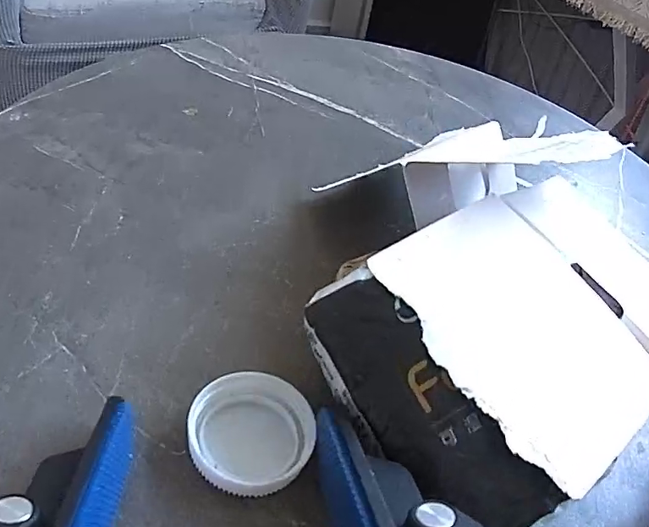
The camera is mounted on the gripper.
> Range to the surface at (x=530, y=229)?
A) 137mm B) 94mm
A
> Can you tell how far the surface at (x=415, y=521) is from the camera?
A) 74mm B) 133mm
A
> Estimate the real-world distance between the surface at (x=646, y=226) and the surface at (x=144, y=378).
A) 61mm B) 282mm C) 131mm D) 28mm
B
> Which is further into the scene, the surface at (x=646, y=226) or the surface at (x=444, y=400)?
A) the surface at (x=444, y=400) B) the surface at (x=646, y=226)
B
> From the camera, how far is the surface at (x=202, y=387)?
A) 134mm B) 194mm C) 92mm
A
> Which is closer: the surface at (x=138, y=118), the surface at (x=144, y=378)?
A) the surface at (x=144, y=378) B) the surface at (x=138, y=118)
A
> Find the distance between the surface at (x=444, y=400) and the surface at (x=138, y=118).
A) 352mm B) 663mm C) 1247mm D) 187mm
D
